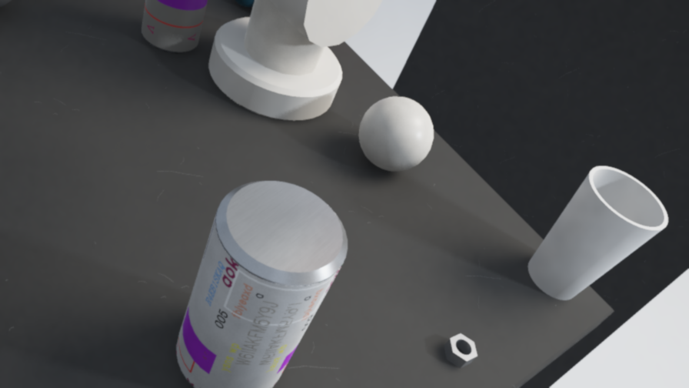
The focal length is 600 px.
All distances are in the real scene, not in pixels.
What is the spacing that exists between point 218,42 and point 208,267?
0.309 m

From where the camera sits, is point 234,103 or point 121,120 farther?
point 234,103

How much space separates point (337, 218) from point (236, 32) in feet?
1.053

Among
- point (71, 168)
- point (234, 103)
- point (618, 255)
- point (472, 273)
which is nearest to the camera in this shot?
point (71, 168)

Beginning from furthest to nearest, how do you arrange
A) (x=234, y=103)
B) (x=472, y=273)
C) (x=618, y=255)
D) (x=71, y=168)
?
(x=234, y=103) → (x=472, y=273) → (x=618, y=255) → (x=71, y=168)

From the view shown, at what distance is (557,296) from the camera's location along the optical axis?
50.8 centimetres

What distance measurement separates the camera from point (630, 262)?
0.865 metres

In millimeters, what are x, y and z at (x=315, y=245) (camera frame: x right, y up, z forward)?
(-14, -24, 286)

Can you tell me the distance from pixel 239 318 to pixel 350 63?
1.429 feet

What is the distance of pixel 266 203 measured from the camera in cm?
29.3

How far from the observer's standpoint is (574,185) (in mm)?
903

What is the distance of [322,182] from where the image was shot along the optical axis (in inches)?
20.06

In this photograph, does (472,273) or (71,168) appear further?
(472,273)

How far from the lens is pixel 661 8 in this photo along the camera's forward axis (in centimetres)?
75.9

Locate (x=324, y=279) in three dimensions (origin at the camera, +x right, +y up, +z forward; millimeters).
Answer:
(-9, -39, 278)

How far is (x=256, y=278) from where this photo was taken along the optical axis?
0.267 m

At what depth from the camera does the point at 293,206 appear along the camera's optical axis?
29.9 centimetres

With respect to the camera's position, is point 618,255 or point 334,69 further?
point 334,69

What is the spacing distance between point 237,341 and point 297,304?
42 mm

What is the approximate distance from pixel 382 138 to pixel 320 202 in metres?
0.213

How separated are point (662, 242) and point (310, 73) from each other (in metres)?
0.569

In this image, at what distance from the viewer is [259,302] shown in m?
0.278

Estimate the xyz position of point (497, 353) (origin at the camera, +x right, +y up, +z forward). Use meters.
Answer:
(0.113, -0.118, 0.443)
